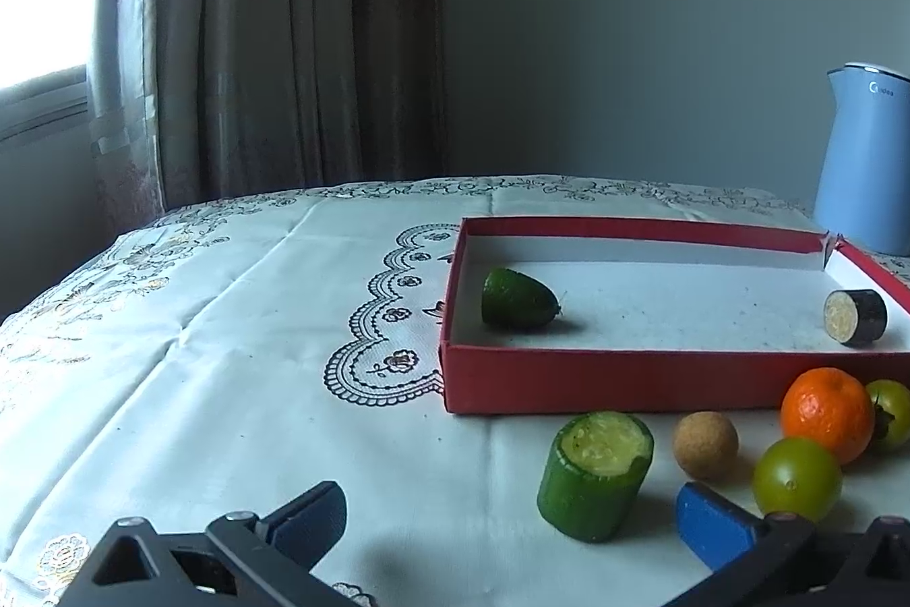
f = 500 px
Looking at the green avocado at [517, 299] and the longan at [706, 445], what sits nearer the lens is the longan.
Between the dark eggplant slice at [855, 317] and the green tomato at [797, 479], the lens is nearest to the green tomato.
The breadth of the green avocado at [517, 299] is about 0.043 metres.
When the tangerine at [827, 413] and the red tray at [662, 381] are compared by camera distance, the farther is the red tray.
